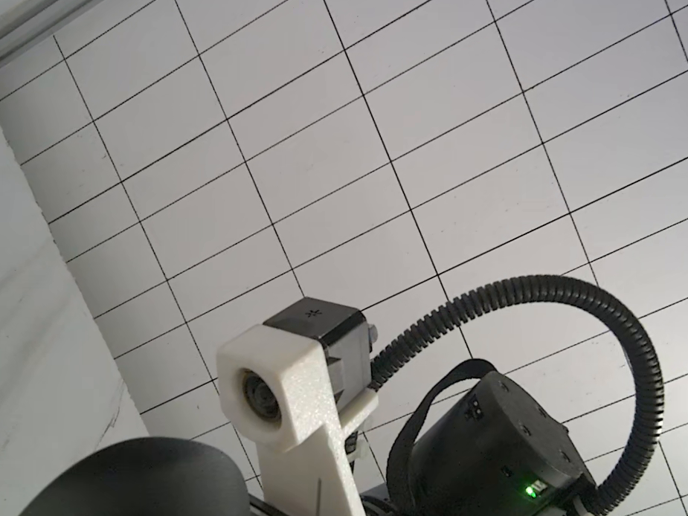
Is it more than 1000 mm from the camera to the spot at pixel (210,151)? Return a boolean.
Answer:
False
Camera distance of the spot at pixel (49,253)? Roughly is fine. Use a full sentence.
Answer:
The z-distance from the camera to the spot at pixel (49,253) is 621 mm.
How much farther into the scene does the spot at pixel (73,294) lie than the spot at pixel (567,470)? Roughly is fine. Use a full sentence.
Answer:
The depth of the spot at pixel (73,294) minus the depth of the spot at pixel (567,470) comes out to 424 mm.
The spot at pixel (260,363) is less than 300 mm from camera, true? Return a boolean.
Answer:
True
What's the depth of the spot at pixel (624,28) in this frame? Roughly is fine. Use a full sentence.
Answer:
The camera is separated from the spot at pixel (624,28) by 597 mm.
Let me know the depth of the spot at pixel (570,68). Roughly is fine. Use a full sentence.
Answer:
The range from the camera to the spot at pixel (570,68) is 604 mm.
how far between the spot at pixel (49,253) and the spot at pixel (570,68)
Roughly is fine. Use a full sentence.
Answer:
The estimated distance from the spot at pixel (570,68) to the spot at pixel (49,253) is 656 mm.
